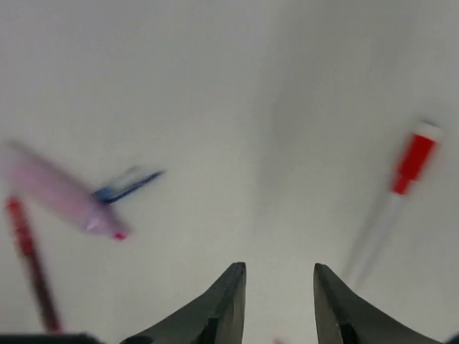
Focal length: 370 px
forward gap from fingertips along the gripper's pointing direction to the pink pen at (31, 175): 4.0 inches
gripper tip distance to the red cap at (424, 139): 4.6 inches
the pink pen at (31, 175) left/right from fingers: left: 6.6 inches
